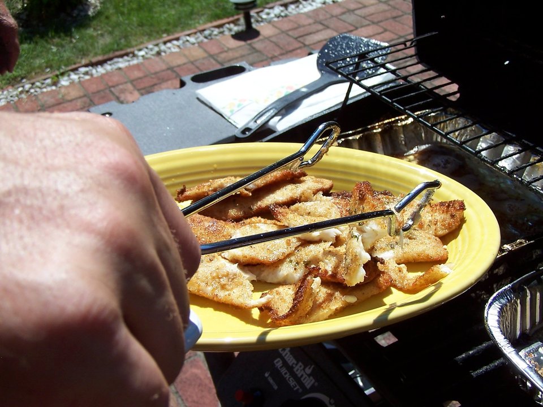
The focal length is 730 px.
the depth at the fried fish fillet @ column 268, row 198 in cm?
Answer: Around 70.3cm.
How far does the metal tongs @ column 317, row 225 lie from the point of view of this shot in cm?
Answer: That's 56.3cm.
